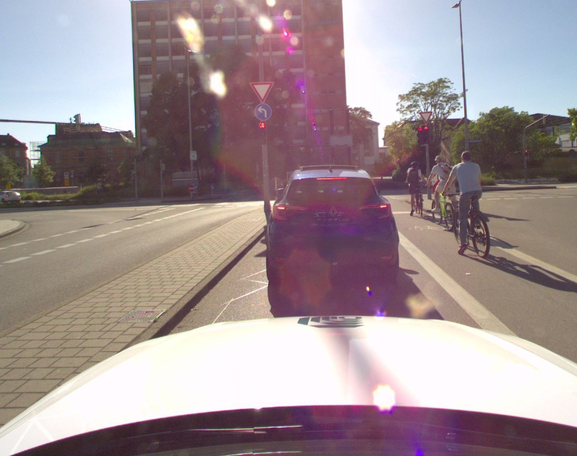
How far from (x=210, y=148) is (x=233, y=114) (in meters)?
5.27

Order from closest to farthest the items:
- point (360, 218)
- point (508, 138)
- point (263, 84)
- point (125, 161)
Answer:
point (360, 218), point (263, 84), point (508, 138), point (125, 161)

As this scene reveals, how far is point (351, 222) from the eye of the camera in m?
5.00

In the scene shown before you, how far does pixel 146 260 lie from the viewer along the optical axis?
7362 mm

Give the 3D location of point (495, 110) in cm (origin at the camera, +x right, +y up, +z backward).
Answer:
(2396, 1328, -4195)

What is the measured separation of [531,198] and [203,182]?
48.1 m

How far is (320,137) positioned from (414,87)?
71.5 feet

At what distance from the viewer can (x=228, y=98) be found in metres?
49.9

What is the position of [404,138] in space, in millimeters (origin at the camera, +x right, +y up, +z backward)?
(22454, 16825, -72218)

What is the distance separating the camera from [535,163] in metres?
46.4

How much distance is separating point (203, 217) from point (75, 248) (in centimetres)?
523

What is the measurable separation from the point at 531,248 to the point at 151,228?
1016 centimetres

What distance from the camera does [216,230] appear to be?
32.4 ft

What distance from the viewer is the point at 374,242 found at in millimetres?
4959

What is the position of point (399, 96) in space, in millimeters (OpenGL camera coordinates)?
(19324, 22469, -64411)

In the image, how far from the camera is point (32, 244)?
1076cm

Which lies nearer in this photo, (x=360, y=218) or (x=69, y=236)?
(x=360, y=218)

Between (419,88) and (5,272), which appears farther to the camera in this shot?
(419,88)

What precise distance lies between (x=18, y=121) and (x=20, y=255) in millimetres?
19172

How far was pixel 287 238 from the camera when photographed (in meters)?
5.09

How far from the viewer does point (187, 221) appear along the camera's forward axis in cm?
1344

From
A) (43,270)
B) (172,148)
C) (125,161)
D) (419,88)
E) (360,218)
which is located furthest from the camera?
(125,161)

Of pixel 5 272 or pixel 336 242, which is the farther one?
pixel 5 272
